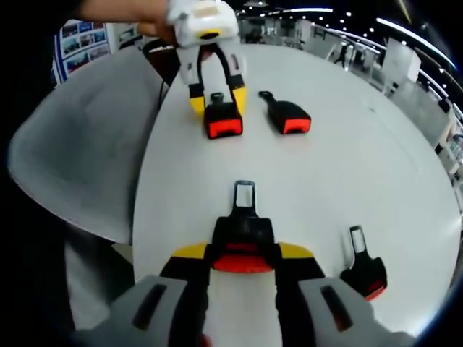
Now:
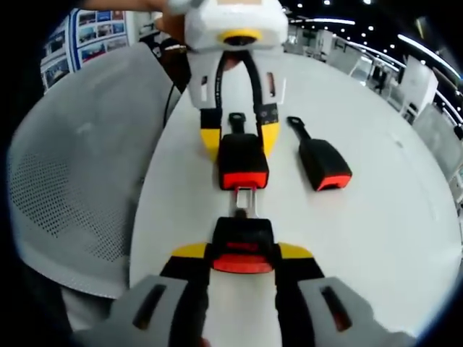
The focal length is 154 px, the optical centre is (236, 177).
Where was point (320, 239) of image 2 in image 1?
[291, 166]
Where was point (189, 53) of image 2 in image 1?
[178, 49]
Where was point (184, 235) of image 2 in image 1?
[181, 172]
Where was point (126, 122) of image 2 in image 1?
[129, 107]
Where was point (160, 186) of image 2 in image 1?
[161, 146]
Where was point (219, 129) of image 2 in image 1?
[203, 97]
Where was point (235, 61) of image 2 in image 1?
[209, 52]
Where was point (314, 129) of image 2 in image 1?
[282, 98]
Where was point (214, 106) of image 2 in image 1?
[198, 82]
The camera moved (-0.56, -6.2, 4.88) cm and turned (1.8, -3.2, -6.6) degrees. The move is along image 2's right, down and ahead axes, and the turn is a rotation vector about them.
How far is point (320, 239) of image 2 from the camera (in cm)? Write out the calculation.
In image 1: (291, 166)
Lens distortion: too large to triangulate
Depth ≈ 12.8 cm
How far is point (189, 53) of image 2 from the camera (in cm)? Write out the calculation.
In image 1: (178, 49)
Lens distortion: too large to triangulate
Depth ≈ 10.1 cm
